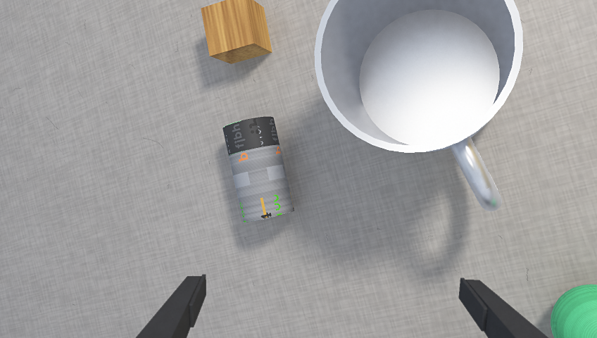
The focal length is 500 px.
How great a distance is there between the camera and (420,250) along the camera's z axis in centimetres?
30.5

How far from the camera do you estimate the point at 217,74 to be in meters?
0.343

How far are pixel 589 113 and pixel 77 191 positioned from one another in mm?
348

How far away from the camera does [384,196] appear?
0.311 metres

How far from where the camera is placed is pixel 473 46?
28.8 centimetres

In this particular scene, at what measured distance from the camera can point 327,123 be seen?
320 mm

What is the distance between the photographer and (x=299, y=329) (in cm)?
33.1

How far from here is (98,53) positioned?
14.66 inches

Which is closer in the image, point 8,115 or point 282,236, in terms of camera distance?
point 282,236

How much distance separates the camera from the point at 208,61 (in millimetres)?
345

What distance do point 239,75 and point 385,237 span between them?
14.3 cm

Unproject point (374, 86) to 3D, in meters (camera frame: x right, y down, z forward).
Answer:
(0.046, -0.050, 0.306)

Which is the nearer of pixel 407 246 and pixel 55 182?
pixel 407 246

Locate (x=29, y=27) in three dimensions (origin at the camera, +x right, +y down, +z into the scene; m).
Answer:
(-0.209, -0.110, 0.391)

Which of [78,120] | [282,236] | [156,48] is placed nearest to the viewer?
[282,236]

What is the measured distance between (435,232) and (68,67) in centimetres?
29.2

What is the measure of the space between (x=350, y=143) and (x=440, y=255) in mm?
87
